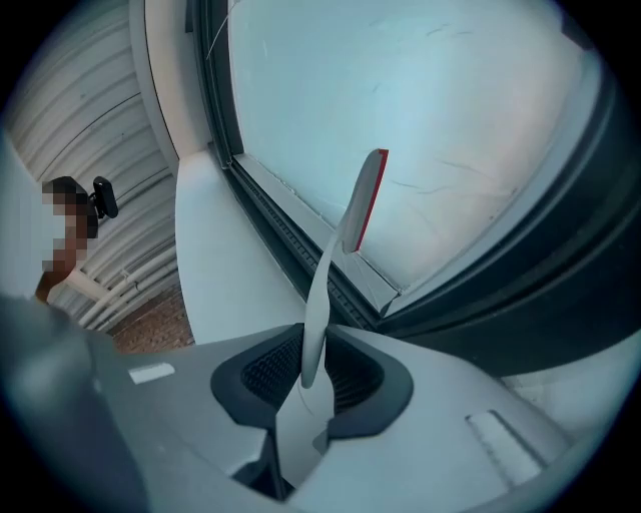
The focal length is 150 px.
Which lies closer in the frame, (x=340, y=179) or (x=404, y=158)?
(x=404, y=158)

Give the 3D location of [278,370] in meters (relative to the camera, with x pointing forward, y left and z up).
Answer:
(0.069, 0.024, -0.066)

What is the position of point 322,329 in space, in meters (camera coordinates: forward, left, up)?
(0.094, 0.000, -0.052)

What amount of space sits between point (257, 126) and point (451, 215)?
0.488 m

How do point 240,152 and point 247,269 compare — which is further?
point 240,152

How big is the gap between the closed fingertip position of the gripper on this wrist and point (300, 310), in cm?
19.7

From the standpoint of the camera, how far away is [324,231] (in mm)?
292

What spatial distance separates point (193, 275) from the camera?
306 mm

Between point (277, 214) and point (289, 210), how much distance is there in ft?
0.094

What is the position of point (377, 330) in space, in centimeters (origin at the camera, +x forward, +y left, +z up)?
(19.2, -7.8, -11.2)

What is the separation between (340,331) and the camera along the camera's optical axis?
8.6 centimetres

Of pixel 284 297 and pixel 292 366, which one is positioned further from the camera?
pixel 284 297

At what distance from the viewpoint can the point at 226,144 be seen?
0.446 m

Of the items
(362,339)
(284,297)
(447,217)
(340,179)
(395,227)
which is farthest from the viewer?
(284,297)

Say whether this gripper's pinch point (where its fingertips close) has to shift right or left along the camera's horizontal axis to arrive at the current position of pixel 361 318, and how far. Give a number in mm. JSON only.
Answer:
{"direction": "right", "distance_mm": 66}

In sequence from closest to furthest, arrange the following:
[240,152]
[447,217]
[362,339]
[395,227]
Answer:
1. [362,339]
2. [447,217]
3. [395,227]
4. [240,152]

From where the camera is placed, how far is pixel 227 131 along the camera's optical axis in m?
0.435

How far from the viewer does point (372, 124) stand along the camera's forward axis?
0.125m

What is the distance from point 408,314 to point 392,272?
0.087m

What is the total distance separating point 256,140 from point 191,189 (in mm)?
402

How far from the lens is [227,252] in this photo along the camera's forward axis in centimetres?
35.3

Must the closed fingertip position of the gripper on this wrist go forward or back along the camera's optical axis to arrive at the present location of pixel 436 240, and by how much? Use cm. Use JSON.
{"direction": "forward", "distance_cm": 2.7}

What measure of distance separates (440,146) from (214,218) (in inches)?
21.66

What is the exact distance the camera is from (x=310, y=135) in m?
0.207

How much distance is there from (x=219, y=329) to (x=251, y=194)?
33.9cm

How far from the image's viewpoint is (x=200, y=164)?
677 millimetres

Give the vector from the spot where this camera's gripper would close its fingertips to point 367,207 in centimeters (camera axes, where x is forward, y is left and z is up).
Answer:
(1.4, -4.5, 8.9)
